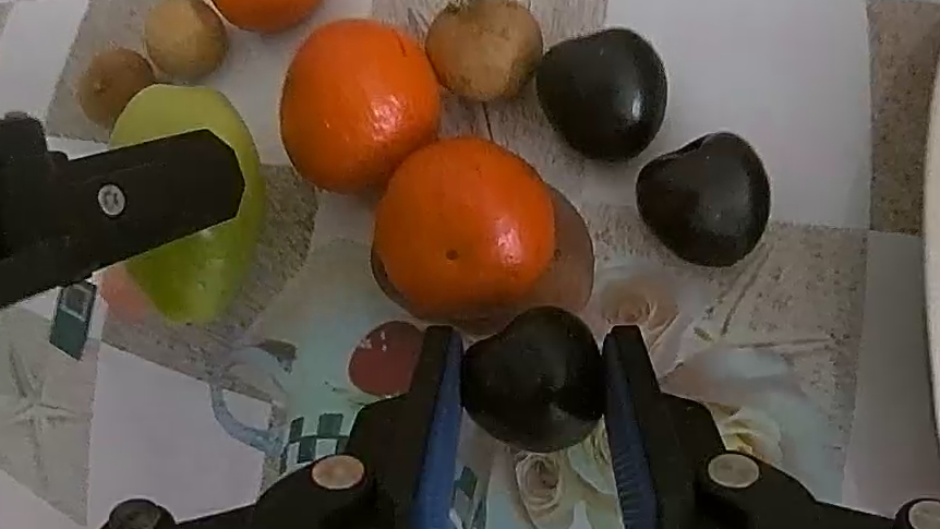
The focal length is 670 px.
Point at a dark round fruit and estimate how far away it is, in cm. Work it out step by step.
Location: (603, 87)
Endpoints: (588, 35), (622, 159)
Size in the image = √((622 − 588)² + (159 − 35)²) = 129 px
Actual size ≈ 2.7 cm
Depth = focal length × actual size ÷ size in the image = 670 × 2.7 ÷ 129 = 14.0 cm
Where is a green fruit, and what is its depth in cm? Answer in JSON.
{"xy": [191, 279], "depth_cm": 12.7}
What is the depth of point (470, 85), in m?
0.148
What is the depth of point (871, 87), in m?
0.144
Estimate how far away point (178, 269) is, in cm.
12.6
